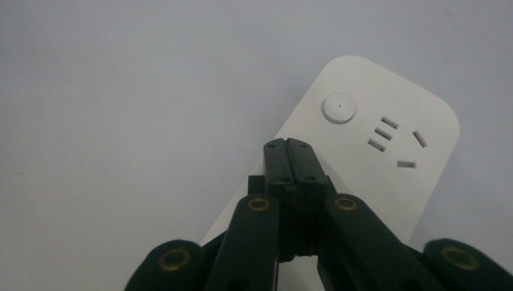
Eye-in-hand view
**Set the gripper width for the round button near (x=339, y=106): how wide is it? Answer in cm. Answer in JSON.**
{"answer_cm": 1.5}

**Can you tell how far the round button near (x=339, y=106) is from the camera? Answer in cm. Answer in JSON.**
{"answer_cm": 11.9}

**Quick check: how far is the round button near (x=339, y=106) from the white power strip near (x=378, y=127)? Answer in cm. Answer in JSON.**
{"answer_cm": 1.9}

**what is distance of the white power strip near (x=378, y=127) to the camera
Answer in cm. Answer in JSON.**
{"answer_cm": 11.6}

